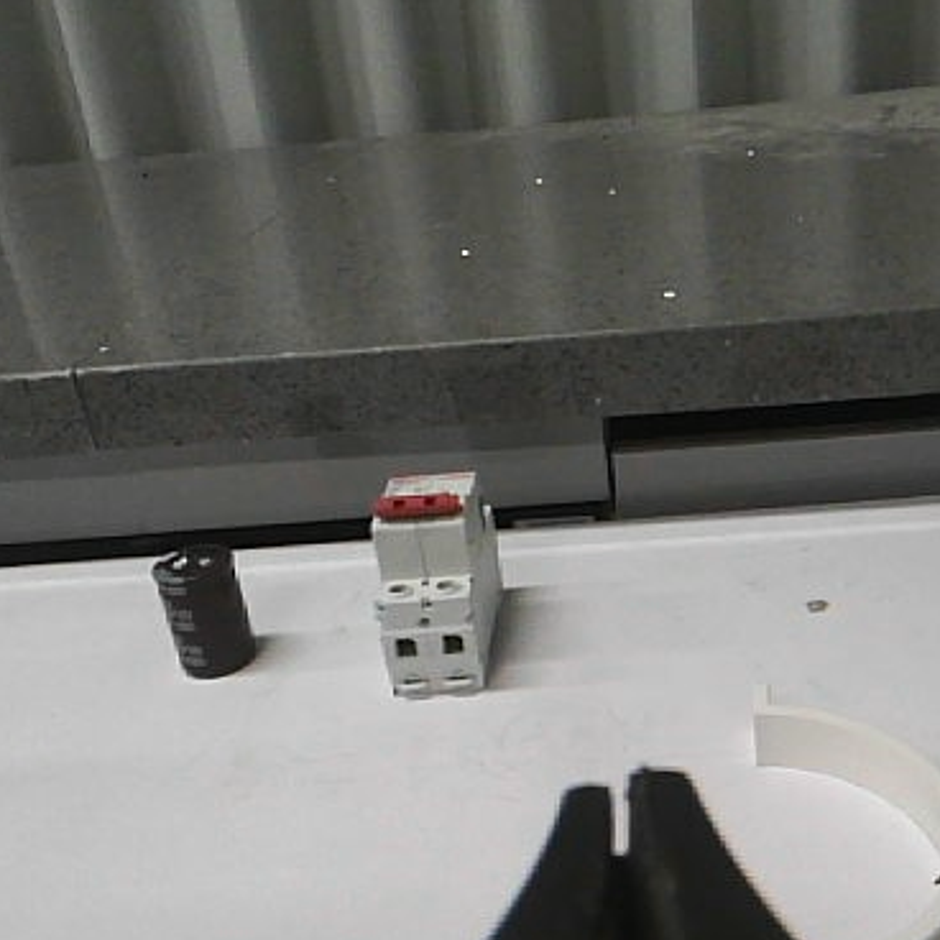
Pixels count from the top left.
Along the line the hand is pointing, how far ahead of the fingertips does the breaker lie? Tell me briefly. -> 33.5 cm ahead.
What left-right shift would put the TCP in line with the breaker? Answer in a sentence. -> I'd say 7.2 cm left.
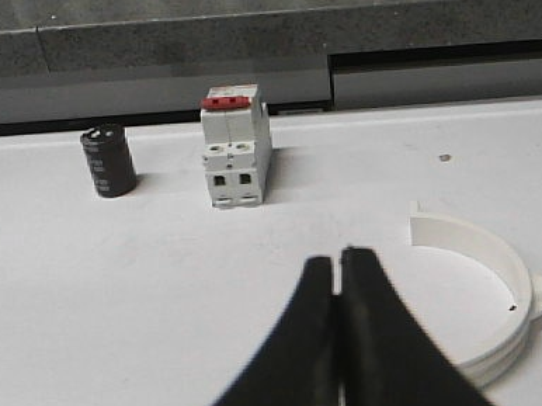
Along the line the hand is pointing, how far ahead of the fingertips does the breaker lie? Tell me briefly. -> 33.7 cm ahead.
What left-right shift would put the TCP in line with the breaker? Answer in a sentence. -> I'd say 7.3 cm left.
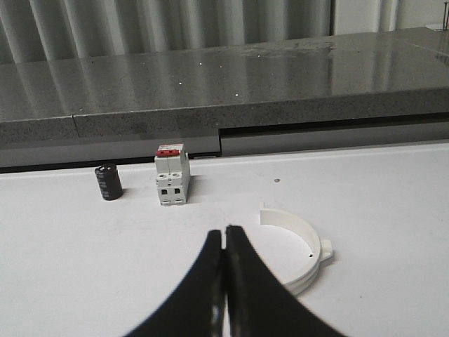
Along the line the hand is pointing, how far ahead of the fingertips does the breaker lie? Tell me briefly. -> 33.5 cm ahead.
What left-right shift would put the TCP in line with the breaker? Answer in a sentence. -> I'd say 7.2 cm left.
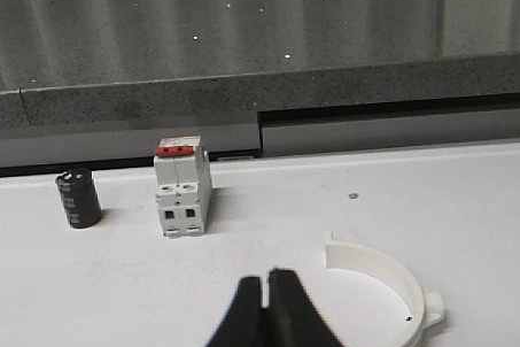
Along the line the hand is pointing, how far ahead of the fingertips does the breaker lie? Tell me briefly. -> 33.7 cm ahead.
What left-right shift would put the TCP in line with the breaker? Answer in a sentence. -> I'd say 7.3 cm left.
